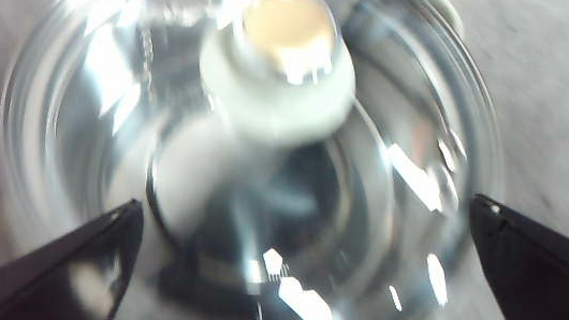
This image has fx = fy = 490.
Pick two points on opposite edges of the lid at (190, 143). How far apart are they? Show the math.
Real span ≈ 24.1 cm
Edges: (1, 143), (497, 143)
Apparent span = 497 − 1 = 496 px
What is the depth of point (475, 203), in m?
0.132
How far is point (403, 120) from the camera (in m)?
0.293
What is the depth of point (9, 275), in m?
0.089
